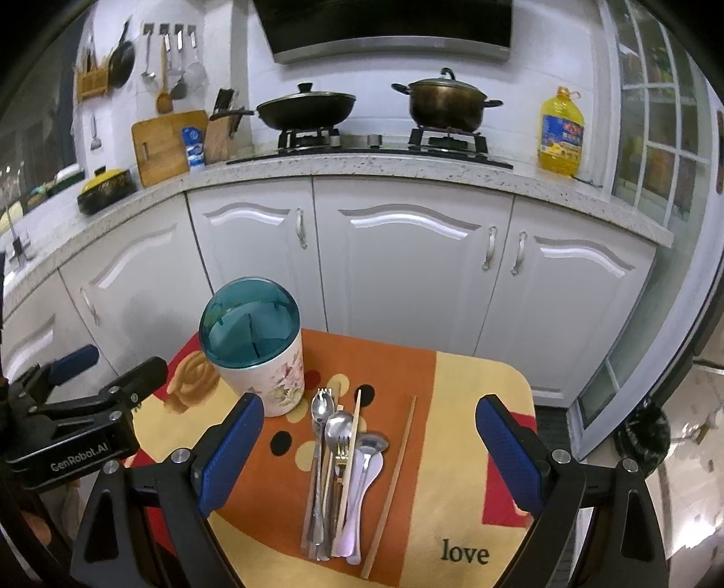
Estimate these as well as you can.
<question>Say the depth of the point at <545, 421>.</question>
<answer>83.9 cm.</answer>
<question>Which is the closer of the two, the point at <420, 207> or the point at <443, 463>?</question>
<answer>The point at <443, 463>.</answer>
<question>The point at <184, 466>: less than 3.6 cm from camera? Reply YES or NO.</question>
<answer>NO.</answer>
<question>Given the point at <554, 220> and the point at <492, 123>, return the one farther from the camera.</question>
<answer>The point at <492, 123>.</answer>
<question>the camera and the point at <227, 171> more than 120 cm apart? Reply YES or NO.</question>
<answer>NO.</answer>
